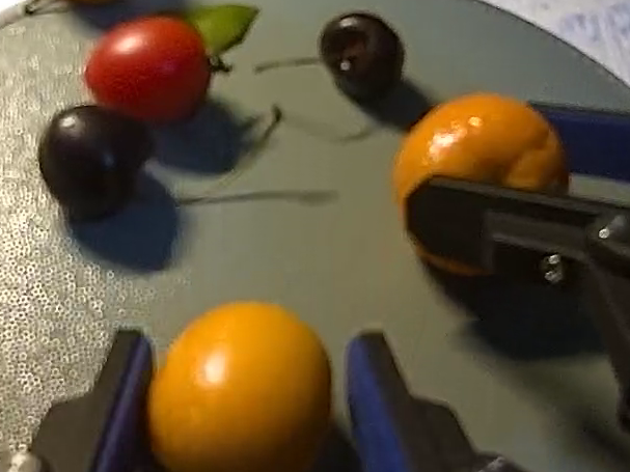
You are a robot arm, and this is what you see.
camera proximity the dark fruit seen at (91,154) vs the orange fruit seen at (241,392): the orange fruit
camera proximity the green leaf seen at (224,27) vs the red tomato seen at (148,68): the red tomato
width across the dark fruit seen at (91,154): 2.5 cm
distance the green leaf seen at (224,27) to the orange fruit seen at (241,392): 14.5 cm
